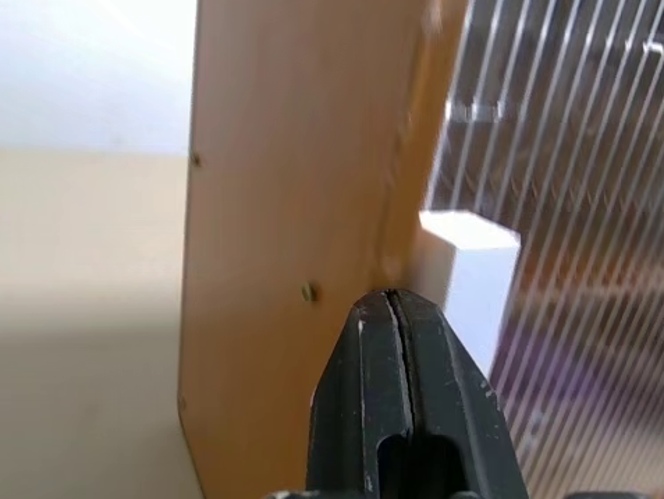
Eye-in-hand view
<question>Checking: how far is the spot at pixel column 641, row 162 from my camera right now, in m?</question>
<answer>The spot at pixel column 641, row 162 appears at a camera distance of 0.142m.</answer>
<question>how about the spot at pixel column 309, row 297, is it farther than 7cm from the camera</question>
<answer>Yes</answer>
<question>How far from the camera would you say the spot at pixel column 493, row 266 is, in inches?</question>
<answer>The depth of the spot at pixel column 493, row 266 is 4.2in.</answer>
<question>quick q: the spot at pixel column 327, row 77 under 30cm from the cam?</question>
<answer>Yes</answer>
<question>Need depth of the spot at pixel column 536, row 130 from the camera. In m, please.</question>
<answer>The spot at pixel column 536, row 130 lies at roughly 0.125m from the camera.</answer>
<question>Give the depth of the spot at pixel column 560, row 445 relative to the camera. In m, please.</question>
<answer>Looking through the camera, the spot at pixel column 560, row 445 is about 0.185m away.</answer>
